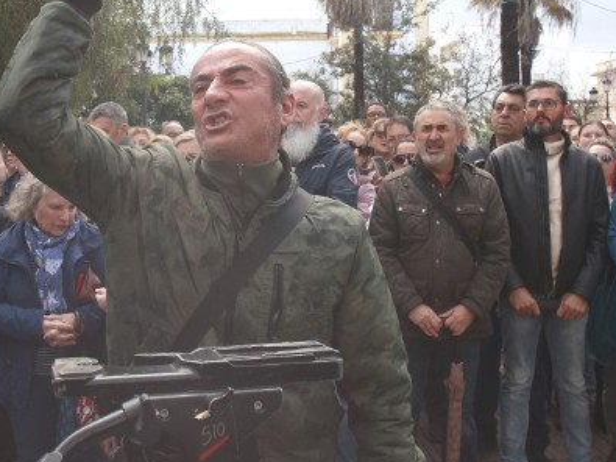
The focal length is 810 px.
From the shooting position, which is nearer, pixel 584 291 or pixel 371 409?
pixel 371 409

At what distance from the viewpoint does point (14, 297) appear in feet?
13.1

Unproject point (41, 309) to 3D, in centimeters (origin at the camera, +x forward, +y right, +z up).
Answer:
(397, -133, -39)

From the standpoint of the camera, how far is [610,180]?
21.2 ft

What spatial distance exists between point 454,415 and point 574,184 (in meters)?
1.51

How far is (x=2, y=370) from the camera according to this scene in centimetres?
399

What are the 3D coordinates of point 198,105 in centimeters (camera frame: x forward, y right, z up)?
(198, -27, 31)

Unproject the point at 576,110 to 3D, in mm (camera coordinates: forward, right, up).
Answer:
(36056, 11736, 5308)

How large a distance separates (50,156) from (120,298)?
1.35 ft

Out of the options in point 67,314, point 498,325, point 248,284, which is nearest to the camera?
point 248,284

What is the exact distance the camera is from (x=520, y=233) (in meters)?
4.73

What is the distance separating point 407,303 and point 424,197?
1.96ft

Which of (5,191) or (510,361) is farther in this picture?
(5,191)

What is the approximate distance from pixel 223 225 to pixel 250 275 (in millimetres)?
146

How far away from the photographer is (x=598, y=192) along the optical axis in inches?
186

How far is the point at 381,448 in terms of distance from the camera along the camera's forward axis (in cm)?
206

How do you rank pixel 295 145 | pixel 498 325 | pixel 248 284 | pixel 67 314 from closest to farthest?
pixel 248 284
pixel 67 314
pixel 295 145
pixel 498 325

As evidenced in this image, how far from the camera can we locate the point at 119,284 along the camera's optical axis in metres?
1.96

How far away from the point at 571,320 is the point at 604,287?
393 mm

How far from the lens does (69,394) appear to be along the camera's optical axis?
133cm

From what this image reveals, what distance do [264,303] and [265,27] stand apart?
263 ft

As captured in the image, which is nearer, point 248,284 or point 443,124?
point 248,284

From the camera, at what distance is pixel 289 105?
214 centimetres
